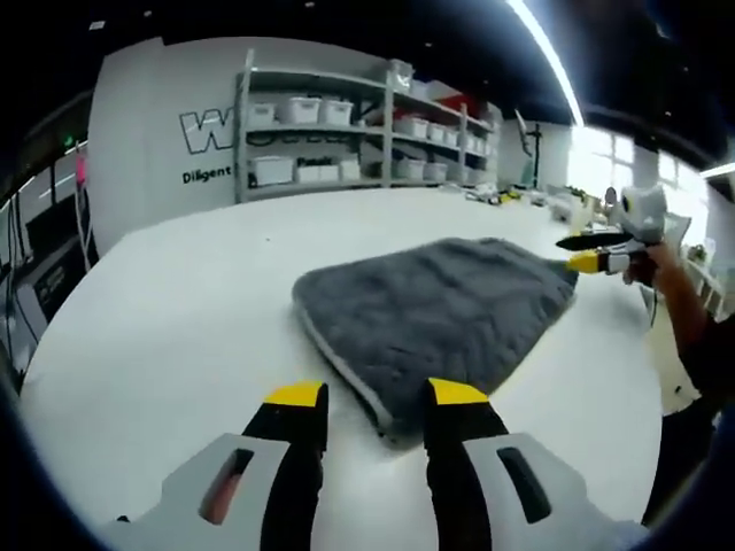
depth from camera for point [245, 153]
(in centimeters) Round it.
159cm
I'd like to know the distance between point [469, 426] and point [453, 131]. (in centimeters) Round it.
385cm
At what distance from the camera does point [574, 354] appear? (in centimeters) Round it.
16cm
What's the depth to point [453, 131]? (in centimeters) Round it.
302cm
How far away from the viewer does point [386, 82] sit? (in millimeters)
2022mm
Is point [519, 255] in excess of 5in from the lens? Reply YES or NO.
YES
